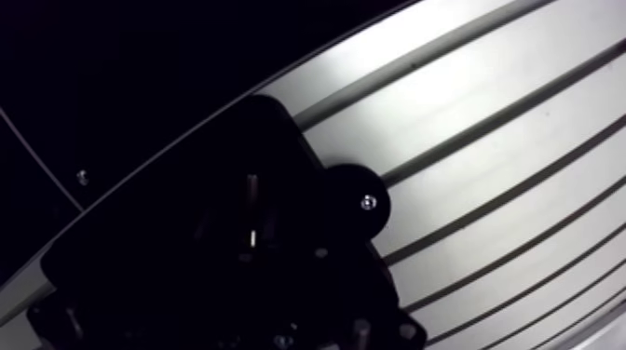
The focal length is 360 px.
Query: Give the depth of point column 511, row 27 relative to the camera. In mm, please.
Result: Maybe 146 mm.
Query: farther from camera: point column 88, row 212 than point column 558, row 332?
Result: No.
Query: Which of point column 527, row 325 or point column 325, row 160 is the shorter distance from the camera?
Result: Point column 325, row 160.
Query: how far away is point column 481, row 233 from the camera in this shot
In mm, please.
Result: It's 202 mm away.
